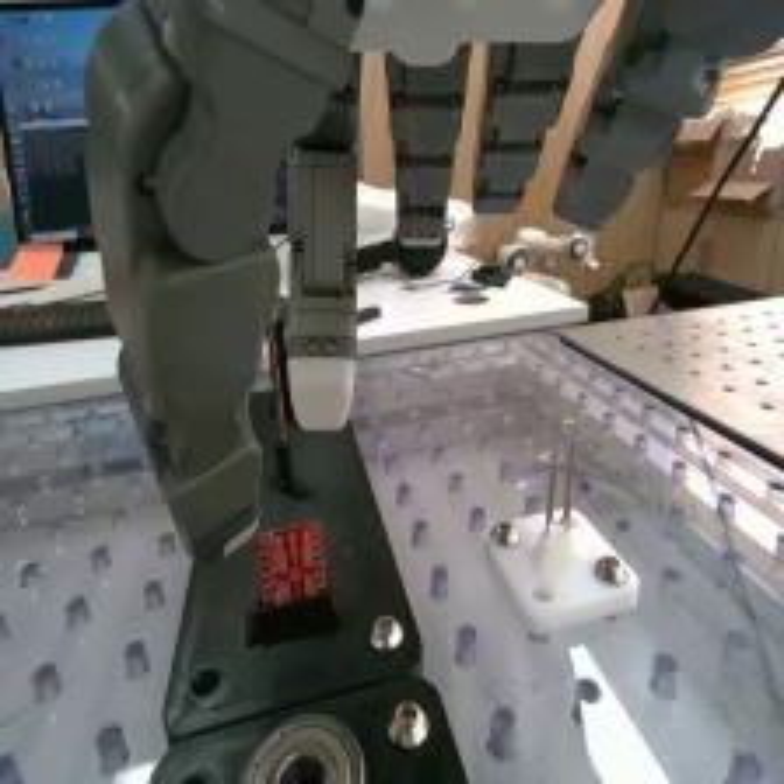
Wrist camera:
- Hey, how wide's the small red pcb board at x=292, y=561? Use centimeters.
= 1.8
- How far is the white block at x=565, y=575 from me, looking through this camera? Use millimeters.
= 151
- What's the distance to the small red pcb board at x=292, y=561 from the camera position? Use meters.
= 0.139
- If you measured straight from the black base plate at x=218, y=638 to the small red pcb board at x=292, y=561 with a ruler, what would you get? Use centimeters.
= 2.6
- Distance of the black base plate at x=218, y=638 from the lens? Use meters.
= 0.136
